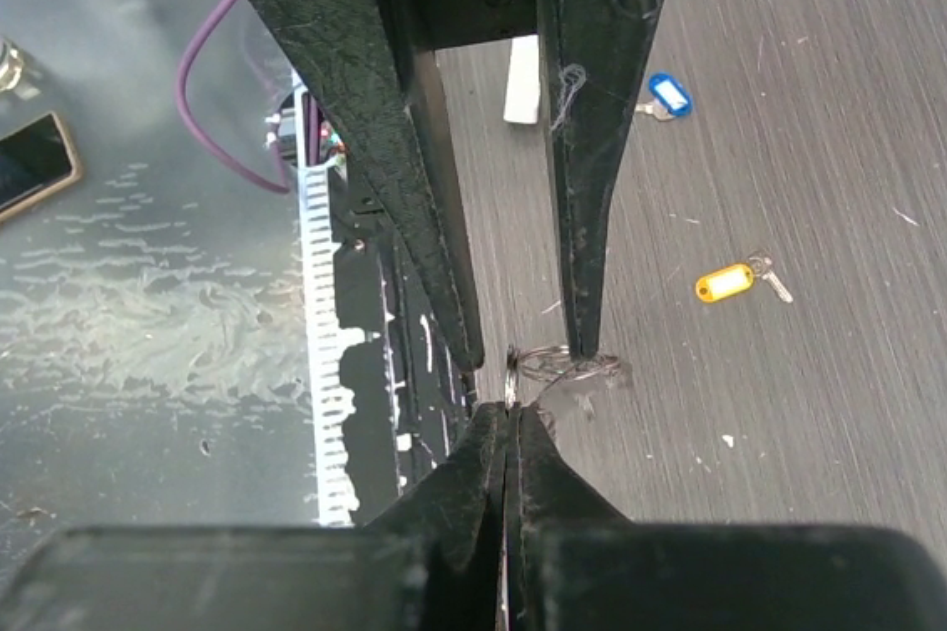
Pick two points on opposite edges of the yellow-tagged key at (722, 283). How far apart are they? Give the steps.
Real size ≈ 4.7 cm
Endpoints: (696, 293), (751, 273)
Size in the image = sqrt((751 - 696)^2 + (293 - 273)^2) = 59 px
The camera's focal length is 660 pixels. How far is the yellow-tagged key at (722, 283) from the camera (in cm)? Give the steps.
Depth = focal length * real size / size in the image = 660 * 4.7 / 59 = 52.6 cm
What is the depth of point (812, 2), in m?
0.597
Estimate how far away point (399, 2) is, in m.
0.106
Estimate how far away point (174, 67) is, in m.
0.638
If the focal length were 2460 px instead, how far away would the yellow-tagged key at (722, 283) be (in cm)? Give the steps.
Depth = focal length * real size / size in the image = 2460 * 4.7 / 59 = 196.0 cm
